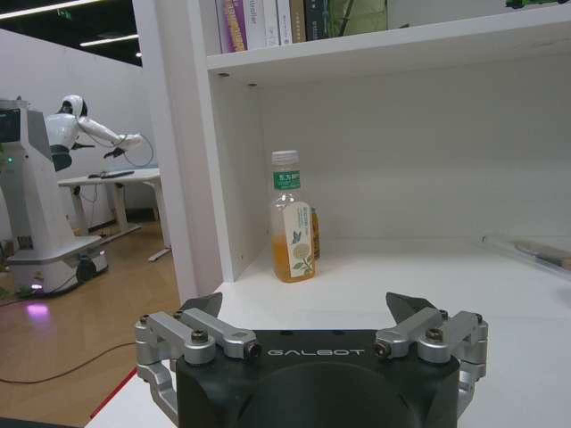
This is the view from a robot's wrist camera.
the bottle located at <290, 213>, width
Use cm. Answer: Around 6.2 cm across.
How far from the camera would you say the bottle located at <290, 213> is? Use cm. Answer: Roughly 52.9 cm from the viewpoint.
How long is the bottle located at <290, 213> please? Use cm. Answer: Best guess, 20.3 cm.
